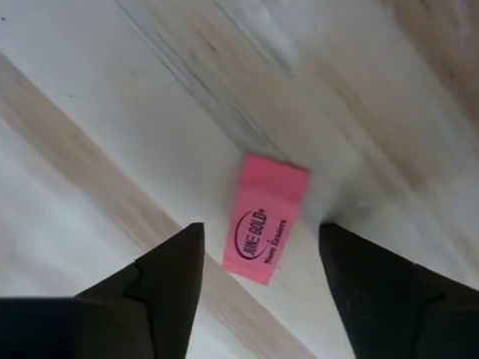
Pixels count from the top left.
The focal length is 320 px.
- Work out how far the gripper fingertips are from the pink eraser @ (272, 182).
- 20 mm
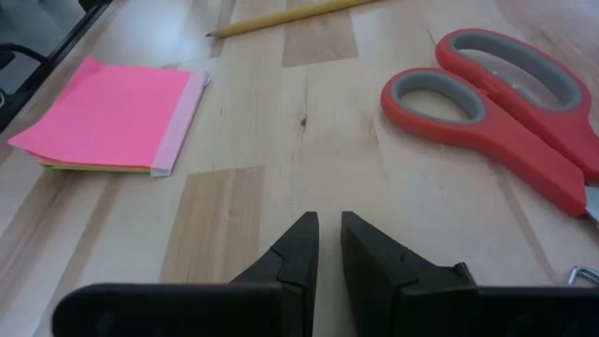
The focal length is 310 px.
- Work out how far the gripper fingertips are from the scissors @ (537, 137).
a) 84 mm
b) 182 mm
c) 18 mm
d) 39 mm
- a
